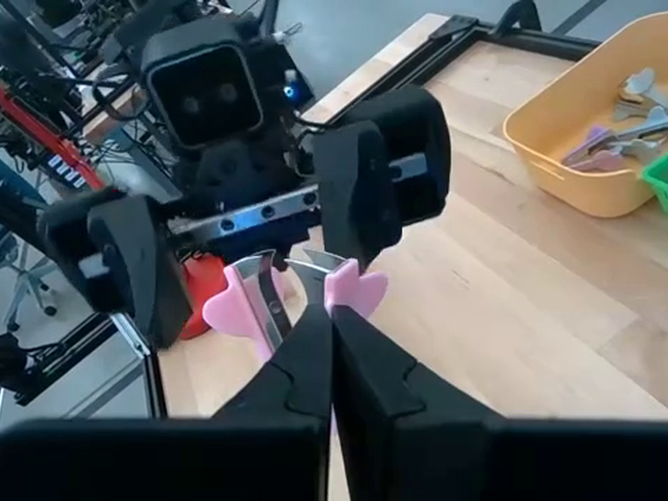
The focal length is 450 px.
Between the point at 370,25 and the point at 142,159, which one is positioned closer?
the point at 142,159

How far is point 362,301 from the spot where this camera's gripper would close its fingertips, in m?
0.042

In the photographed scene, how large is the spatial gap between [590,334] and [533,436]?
0.430 metres

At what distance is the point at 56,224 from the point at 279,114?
115 millimetres

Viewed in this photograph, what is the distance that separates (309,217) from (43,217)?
0.403 ft

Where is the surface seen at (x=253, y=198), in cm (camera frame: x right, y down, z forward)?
(-3.9, -2.5, 21.3)

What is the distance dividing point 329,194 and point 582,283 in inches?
14.07

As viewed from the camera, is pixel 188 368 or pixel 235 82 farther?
pixel 188 368

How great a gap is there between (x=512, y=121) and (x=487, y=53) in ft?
0.960

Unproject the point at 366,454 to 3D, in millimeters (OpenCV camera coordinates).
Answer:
(5, 33, 74)

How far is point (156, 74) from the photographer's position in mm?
184

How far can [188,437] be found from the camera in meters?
0.033

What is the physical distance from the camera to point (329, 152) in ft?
0.610

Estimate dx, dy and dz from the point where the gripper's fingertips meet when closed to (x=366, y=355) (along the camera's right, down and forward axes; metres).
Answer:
(0.006, 0.000, -0.031)

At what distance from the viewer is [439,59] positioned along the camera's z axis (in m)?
0.761

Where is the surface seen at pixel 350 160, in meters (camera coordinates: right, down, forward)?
(0.006, -0.036, 0.181)

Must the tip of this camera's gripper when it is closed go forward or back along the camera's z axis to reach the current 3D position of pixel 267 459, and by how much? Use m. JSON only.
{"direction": "back", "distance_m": 0.077}

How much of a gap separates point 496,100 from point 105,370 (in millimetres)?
2169

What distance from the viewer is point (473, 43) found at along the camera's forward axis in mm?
766

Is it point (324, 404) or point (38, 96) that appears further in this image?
point (38, 96)

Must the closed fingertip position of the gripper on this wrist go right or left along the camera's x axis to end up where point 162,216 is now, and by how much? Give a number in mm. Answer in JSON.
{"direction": "left", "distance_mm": 81}

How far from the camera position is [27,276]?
2885mm

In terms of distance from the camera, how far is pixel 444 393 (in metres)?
0.067

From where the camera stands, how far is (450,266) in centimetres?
52.1

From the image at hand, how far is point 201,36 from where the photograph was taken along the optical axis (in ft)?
0.626

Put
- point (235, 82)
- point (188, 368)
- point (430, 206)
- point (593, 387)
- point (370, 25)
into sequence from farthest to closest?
point (370, 25) → point (188, 368) → point (593, 387) → point (430, 206) → point (235, 82)

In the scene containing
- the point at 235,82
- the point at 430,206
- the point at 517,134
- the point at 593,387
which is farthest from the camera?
the point at 517,134
